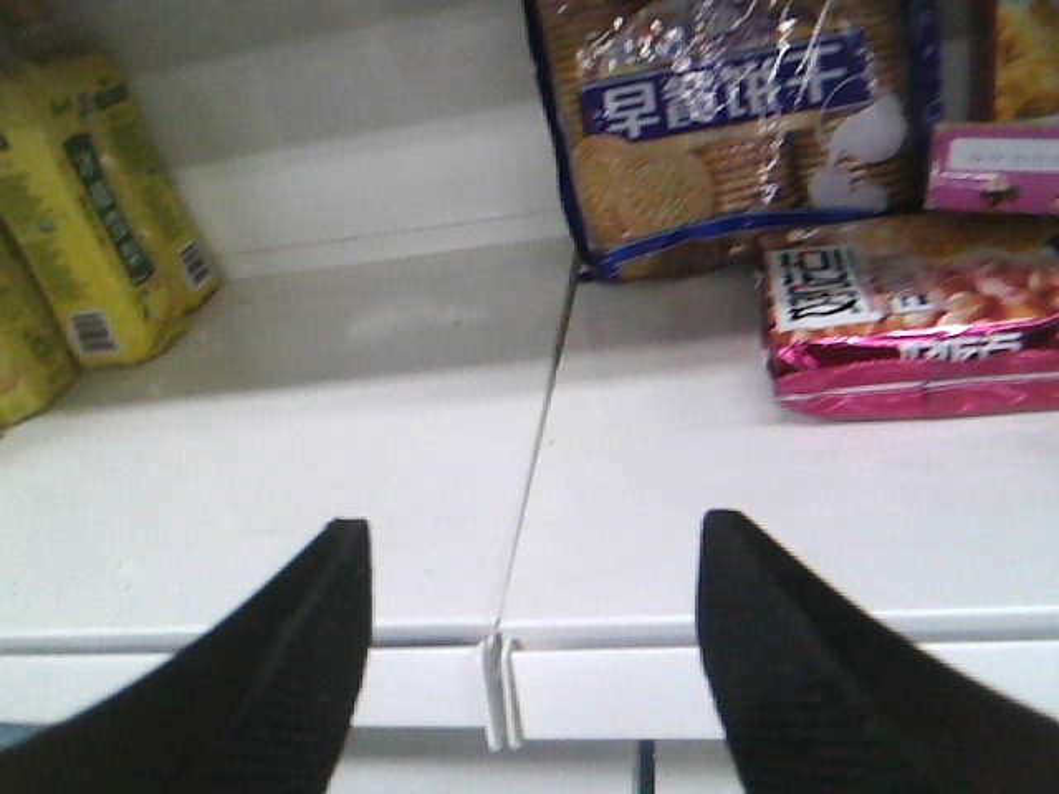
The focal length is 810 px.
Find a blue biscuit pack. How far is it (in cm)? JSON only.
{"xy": [737, 134], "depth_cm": 40.8}
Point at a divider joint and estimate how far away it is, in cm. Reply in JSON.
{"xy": [505, 685], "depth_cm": 25.5}
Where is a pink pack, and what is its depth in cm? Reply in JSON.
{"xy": [910, 323], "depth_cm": 28.1}
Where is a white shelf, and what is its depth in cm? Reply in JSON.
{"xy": [333, 480], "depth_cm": 35.5}
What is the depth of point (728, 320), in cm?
39.7
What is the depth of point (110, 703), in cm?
7.0
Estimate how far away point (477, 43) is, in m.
0.505
